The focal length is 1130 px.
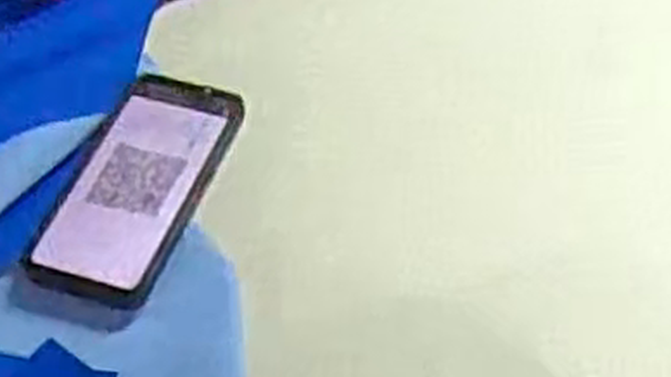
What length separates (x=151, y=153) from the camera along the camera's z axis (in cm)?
70.6

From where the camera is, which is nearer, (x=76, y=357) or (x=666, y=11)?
(x=76, y=357)

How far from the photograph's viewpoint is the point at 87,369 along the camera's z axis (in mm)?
629

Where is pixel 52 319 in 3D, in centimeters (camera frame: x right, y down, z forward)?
(-16.4, 7.6, 65.6)

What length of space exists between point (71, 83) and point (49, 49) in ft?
0.115

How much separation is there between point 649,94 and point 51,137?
1.289ft

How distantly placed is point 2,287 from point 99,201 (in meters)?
0.077

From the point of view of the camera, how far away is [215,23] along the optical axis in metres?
0.786

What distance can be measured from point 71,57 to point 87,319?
0.209 meters

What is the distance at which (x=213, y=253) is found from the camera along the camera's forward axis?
26.14 inches

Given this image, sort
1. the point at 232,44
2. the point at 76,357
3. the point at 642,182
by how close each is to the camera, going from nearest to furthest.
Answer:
1. the point at 76,357
2. the point at 642,182
3. the point at 232,44

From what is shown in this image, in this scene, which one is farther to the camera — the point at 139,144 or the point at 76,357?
the point at 139,144

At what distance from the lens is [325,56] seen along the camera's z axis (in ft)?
2.508

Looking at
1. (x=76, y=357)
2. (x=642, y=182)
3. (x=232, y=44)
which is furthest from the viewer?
(x=232, y=44)

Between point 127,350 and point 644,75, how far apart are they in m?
0.382

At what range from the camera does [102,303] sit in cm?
65.6

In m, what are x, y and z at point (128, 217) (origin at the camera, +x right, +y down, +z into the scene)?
(-0.124, 0.017, 0.680)

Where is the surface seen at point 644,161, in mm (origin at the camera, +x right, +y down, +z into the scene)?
(193, -17, 708)

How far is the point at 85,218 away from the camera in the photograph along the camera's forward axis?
68.8cm

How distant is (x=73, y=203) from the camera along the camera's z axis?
69.8cm

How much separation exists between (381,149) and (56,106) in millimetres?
222

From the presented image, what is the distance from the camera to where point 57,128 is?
74.0 centimetres

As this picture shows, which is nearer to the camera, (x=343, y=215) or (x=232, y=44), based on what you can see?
(x=343, y=215)
